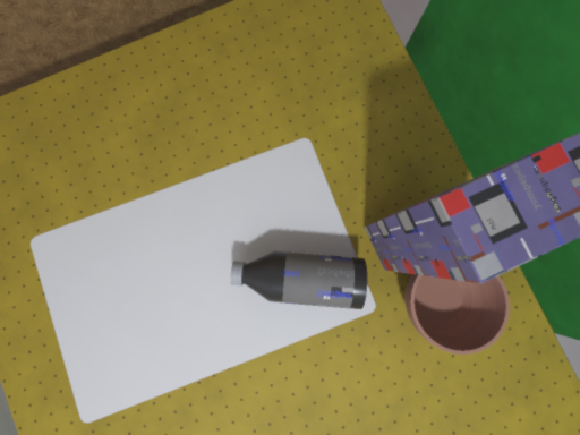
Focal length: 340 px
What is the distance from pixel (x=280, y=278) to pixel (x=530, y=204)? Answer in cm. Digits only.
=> 24.7
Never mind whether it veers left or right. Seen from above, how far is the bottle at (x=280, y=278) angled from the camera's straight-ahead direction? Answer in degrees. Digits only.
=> 84
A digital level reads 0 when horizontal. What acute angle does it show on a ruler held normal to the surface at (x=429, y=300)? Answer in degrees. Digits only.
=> 90
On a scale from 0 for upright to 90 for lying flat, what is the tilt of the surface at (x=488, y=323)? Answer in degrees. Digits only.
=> 10
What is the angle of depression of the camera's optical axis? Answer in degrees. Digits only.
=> 83
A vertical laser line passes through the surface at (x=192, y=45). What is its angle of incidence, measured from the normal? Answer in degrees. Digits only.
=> 0
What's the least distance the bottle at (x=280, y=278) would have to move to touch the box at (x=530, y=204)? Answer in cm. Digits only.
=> 2.5
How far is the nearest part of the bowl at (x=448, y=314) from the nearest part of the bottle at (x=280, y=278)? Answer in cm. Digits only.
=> 5.0
